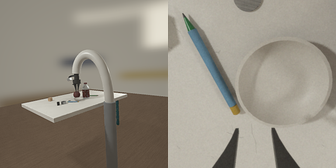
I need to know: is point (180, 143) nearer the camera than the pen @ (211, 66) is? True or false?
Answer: false
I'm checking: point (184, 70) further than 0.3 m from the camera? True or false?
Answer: false
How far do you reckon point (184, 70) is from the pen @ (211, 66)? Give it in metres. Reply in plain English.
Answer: Going straight from point (184, 70) to the pen @ (211, 66) covers 0.031 m.
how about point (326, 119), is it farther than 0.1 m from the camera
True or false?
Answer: true
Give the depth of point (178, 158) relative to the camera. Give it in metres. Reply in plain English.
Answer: The range from the camera to point (178, 158) is 0.222 m.
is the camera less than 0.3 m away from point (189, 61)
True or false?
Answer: true
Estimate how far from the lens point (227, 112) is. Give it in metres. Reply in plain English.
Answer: Looking through the camera, point (227, 112) is about 0.199 m away.
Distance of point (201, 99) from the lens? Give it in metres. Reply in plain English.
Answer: The depth of point (201, 99) is 0.195 m.
